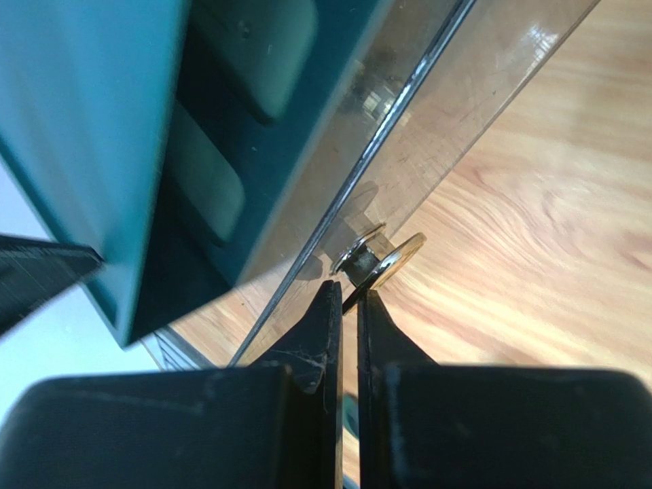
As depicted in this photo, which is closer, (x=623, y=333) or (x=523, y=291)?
(x=623, y=333)

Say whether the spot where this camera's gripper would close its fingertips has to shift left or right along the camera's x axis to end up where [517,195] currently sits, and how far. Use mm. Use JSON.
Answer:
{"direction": "right", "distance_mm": 91}

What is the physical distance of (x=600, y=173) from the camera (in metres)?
0.192

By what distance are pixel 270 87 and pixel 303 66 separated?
0.025 meters

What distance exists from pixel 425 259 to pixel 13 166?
0.265 m

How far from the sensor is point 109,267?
220 millimetres

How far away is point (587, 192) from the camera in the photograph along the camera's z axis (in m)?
0.199

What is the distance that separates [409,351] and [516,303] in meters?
0.186

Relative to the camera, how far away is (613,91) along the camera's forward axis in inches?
6.96

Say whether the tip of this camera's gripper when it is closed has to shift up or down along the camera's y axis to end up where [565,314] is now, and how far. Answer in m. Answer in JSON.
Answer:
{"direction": "down", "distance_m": 0.022}

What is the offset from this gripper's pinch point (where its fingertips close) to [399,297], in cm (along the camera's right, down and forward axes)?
(4.4, 2.2, 16.7)

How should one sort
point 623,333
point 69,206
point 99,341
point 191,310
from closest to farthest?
point 623,333 → point 69,206 → point 191,310 → point 99,341

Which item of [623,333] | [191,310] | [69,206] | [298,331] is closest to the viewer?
[298,331]

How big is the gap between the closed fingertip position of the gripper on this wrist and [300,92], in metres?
0.095

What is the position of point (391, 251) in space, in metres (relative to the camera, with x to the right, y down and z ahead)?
(0.020, 0.002, 0.134)

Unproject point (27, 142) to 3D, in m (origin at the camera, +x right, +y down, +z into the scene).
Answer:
(-0.163, -0.056, 0.251)

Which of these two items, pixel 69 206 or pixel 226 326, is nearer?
pixel 69 206

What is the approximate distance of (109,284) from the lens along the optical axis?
9.09 inches

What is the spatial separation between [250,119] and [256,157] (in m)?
0.020

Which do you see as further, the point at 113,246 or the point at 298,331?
the point at 113,246

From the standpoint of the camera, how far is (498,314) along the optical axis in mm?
261

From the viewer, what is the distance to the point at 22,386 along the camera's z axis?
64.1 centimetres

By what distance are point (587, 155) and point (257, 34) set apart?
161 millimetres

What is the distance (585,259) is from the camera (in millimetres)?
211

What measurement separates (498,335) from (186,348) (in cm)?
53.9

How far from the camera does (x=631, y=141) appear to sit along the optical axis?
0.179 m

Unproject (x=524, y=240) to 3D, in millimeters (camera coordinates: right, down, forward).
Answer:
(109, -2, 231)
